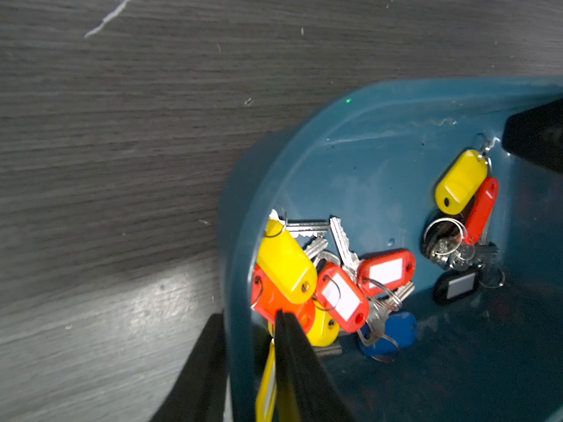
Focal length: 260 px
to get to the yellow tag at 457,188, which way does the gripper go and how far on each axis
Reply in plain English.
Head 12.8cm right, 1.7cm up and 7.5cm forward.
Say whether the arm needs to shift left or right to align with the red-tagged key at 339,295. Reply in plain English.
Going by the photo, right.
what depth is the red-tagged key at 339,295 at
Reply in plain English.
Around 13.0cm.
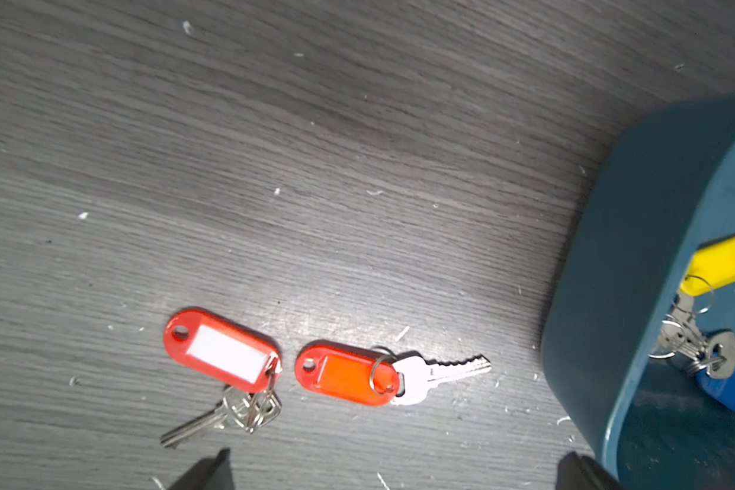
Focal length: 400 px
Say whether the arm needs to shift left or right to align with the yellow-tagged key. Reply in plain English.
Going by the photo, right.
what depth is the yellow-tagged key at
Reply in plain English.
Around 19.4cm.
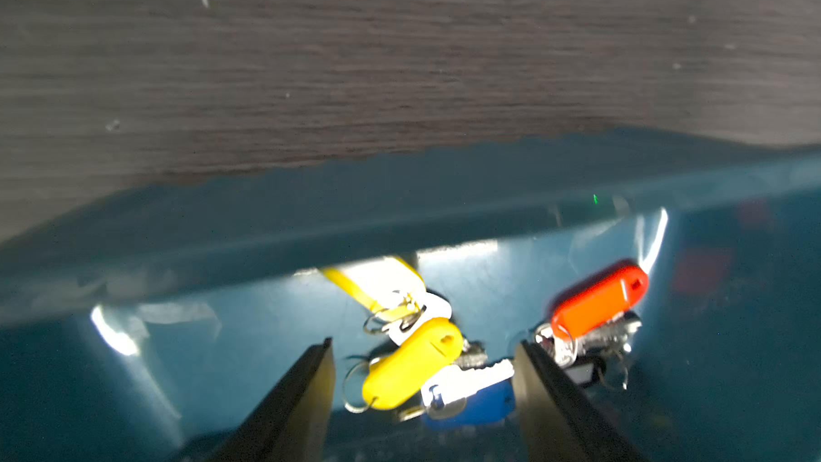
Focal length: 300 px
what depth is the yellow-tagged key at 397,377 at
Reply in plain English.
Around 12.4cm.
